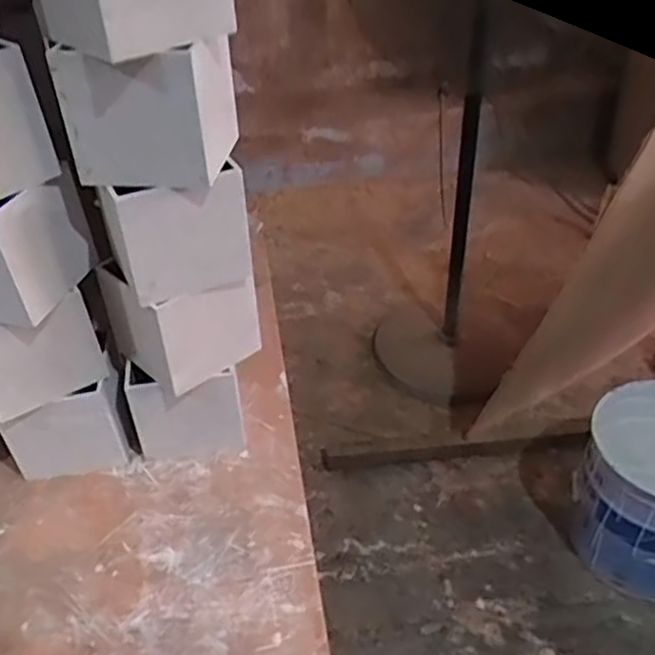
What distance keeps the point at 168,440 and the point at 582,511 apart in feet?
3.005

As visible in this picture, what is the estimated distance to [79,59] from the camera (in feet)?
1.728

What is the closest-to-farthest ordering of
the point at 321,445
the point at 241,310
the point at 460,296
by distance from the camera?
the point at 241,310 < the point at 321,445 < the point at 460,296

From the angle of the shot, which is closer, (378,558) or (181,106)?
(181,106)

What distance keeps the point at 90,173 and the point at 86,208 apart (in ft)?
0.310

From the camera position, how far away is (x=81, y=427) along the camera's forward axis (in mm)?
718

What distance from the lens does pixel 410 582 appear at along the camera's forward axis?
4.474 ft

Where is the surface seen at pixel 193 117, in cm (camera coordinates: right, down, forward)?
(-10.4, -16.4, 53.5)

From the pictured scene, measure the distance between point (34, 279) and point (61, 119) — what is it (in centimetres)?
14.3

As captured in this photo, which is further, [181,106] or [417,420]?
[417,420]

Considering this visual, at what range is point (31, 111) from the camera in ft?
1.866

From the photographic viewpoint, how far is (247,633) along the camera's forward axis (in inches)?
23.58

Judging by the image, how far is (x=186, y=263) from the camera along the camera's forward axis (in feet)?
2.057

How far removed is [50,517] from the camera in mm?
712

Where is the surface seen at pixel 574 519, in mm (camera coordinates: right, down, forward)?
(486, 378, 1352)

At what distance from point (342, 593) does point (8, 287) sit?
0.976 metres

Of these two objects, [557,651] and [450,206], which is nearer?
[557,651]

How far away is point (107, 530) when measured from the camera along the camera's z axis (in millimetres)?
690

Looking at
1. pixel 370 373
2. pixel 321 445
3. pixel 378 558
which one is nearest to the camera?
pixel 378 558

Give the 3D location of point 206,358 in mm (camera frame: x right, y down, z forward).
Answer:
(-122, 31, 687)

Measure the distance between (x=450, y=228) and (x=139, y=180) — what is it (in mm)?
1621

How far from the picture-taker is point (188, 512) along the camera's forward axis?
70.4cm

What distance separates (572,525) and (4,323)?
1146 mm
